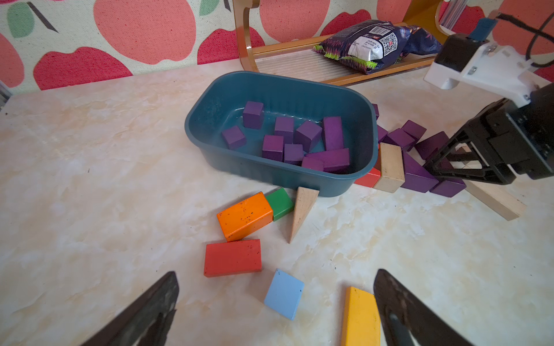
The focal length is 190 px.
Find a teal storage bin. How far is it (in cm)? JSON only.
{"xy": [304, 100], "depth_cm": 32.0}
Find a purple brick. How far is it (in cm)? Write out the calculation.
Location: (233, 136)
Endpoints: (229, 128), (239, 147)
Size in pixels = √((239 - 229)² + (147 - 128)²) = 21 px
Actual size ≈ 3.4 cm
Distance from the camera = focal length × actual size / size in pixels = 190 × 3.4 / 21 = 30.8 cm
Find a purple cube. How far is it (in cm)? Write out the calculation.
Location: (308, 132)
Endpoints: (301, 144), (316, 124)
Size in pixels = √((316 - 301)² + (144 - 124)²) = 25 px
Actual size ≈ 3.6 cm
Distance from the camera = focal length × actual size / size in pixels = 190 × 3.6 / 25 = 27.4 cm
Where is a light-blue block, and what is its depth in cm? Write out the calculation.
Location: (283, 294)
Endpoints: (269, 288), (299, 300)
Size in pixels = √((299 - 269)² + (300 - 288)²) = 32 px
Actual size ≈ 2.9 cm
Distance from the camera = focal length × actual size / size in pixels = 190 × 2.9 / 32 = 17.2 cm
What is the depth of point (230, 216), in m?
0.217
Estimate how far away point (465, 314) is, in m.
0.194
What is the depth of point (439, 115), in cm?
36.2
